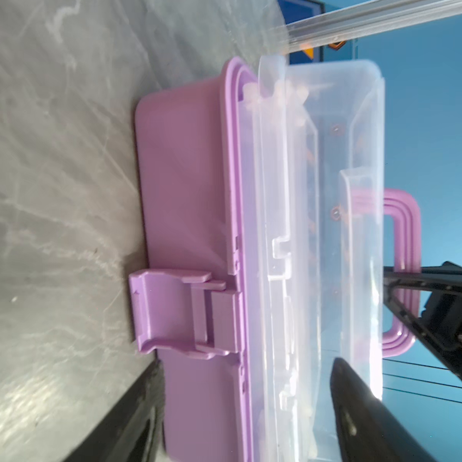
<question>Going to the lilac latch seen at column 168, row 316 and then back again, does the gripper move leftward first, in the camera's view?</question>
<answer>yes</answer>
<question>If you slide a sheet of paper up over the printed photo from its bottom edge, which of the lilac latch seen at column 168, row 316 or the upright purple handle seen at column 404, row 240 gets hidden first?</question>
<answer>the lilac latch</answer>
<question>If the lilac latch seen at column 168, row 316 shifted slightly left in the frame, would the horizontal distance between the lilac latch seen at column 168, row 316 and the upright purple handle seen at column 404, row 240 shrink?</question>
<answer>no</answer>
